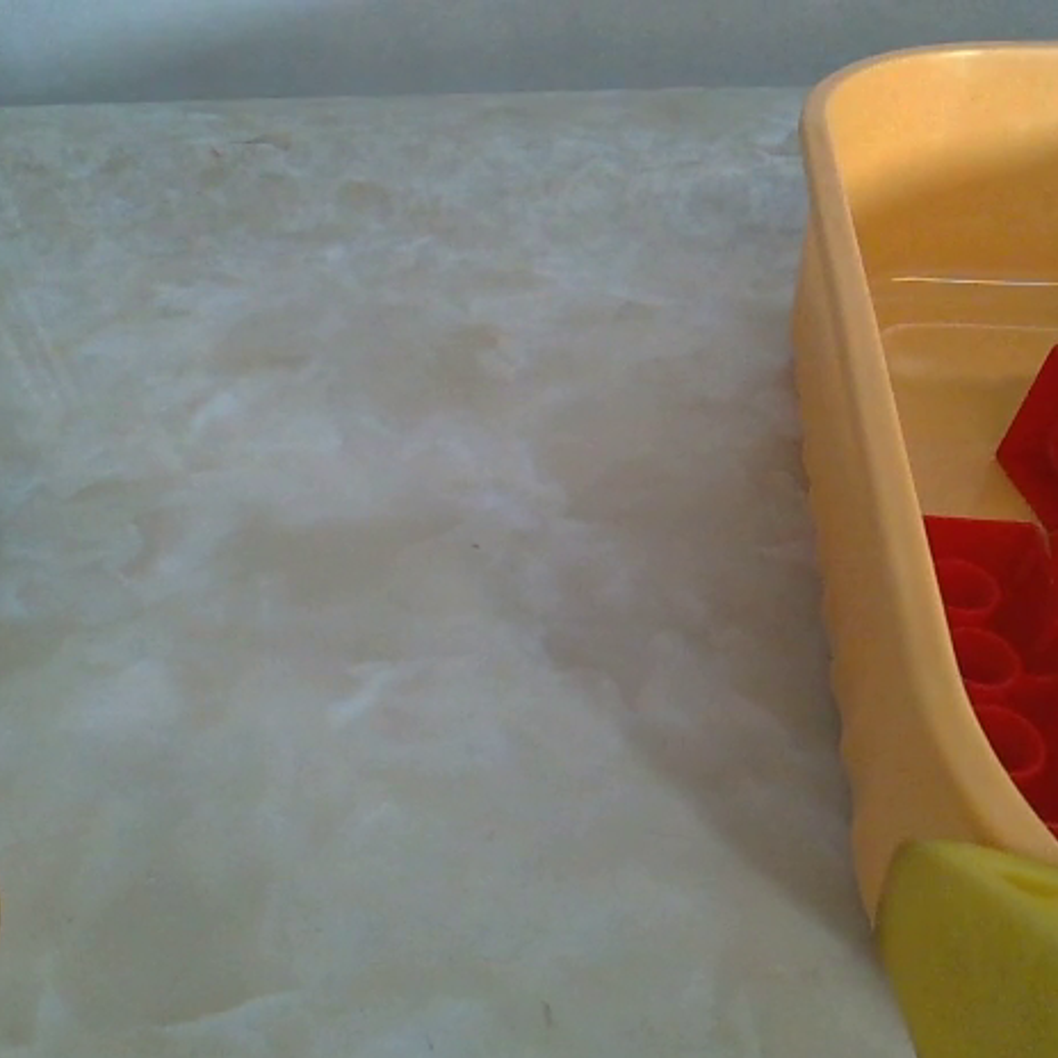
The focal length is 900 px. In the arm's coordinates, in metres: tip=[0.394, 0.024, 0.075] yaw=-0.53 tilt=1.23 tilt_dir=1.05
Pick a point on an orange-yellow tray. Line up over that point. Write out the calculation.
Orange-yellow tray: at (993, 181)
Where the gripper would land: (445, 1056)
Error right in the image: about 0.137 m
Error up in the image: about 0.179 m
Image right, in the arm's axes = (cos(yaw), sin(yaw)) = (cos(-0.53), sin(-0.53)) = (0.863, -0.506)
Image up, in the arm's axes = (-sin(yaw), cos(yaw)) = (0.506, 0.863)
Move = error right * image right + error up * image up = 0.137 * (0.863, -0.506) + 0.179 * (0.506, 0.863) = (0.209, 0.085) m
New position = tip + move = (0.394, 0.024) + (0.209, 0.085) = (0.603, 0.109) m
Length of the move = sqrt(0.209^2 + 0.085^2) = 0.226 m
Already lined up (within 0.02 m)? 0.226 >= 0.02, so no
